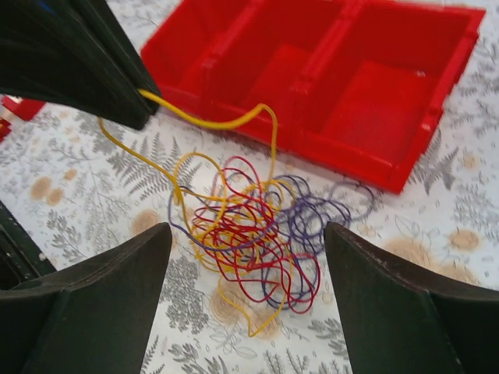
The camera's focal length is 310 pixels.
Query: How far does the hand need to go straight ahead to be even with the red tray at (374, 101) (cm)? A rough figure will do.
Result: 23 cm.
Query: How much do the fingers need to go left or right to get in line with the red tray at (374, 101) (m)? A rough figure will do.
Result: Right: 0.15 m.
